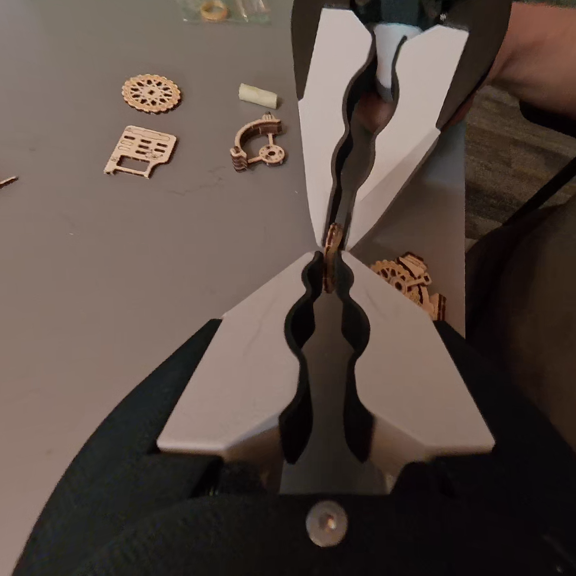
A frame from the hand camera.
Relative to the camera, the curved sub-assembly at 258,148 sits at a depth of 0.230 m.
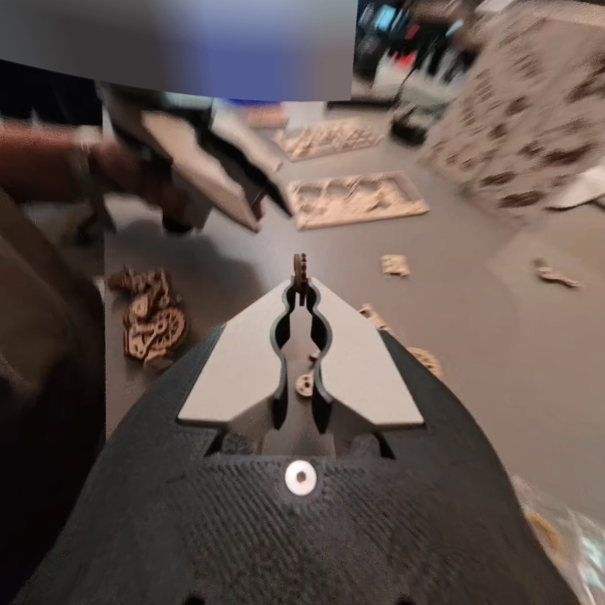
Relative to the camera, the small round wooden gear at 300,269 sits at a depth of 0.141 m.
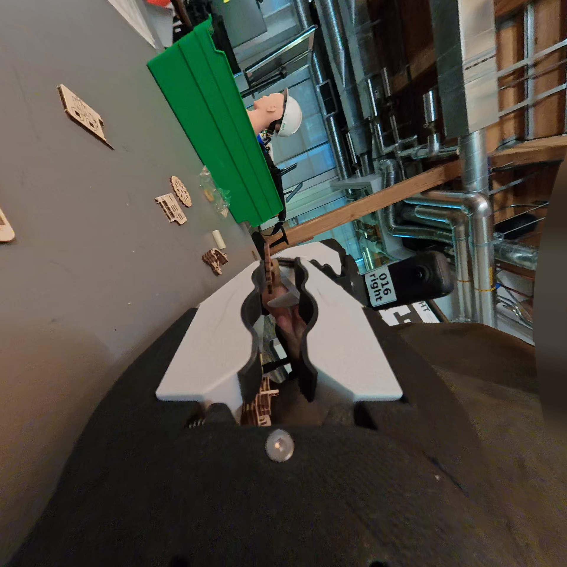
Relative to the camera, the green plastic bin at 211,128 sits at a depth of 0.376 m.
